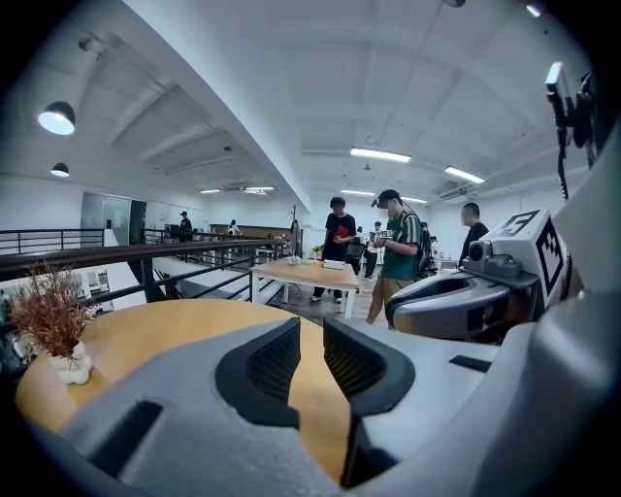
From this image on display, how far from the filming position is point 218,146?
10.853ft

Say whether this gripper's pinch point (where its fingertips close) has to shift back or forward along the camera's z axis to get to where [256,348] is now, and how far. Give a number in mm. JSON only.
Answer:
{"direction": "back", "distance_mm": 44}

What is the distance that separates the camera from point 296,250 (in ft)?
9.238

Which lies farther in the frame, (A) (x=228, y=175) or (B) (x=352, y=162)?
(A) (x=228, y=175)

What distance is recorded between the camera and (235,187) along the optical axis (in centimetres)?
575.7

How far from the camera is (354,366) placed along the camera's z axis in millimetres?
69

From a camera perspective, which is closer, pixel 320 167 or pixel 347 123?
pixel 347 123

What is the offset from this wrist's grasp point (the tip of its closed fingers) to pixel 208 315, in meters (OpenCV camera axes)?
(-0.430, 0.230, 0.381)

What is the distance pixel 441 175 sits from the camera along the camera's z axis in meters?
3.689

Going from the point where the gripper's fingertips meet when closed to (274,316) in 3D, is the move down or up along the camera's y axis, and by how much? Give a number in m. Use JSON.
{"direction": "down", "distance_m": 0.250}

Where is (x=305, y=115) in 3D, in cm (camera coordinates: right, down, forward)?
(-13.9, -272.6, 243.2)

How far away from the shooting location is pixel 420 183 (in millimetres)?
4706

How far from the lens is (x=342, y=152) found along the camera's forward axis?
3.624 metres

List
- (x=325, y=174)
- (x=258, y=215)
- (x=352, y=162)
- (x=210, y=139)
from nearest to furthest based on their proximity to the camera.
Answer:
(x=210, y=139) < (x=352, y=162) < (x=325, y=174) < (x=258, y=215)

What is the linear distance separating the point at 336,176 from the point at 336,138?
7.007ft

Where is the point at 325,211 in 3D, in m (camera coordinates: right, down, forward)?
(0.584, -1.520, 6.157)

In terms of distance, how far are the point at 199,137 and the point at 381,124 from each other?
451.8 centimetres

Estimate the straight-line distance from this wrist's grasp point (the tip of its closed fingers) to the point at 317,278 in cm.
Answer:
118.5

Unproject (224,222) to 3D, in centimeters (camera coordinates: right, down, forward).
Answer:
(-409.1, -111.7, 624.9)

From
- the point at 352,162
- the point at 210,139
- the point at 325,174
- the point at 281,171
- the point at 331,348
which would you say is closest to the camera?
the point at 331,348

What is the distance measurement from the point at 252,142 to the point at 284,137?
124.0cm

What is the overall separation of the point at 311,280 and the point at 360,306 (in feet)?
5.879

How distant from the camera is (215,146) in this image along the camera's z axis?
3.285m

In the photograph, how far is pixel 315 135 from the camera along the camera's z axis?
310.6cm

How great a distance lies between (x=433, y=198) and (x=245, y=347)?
25.698 ft

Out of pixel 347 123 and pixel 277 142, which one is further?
pixel 347 123

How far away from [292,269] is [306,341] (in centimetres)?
106.1
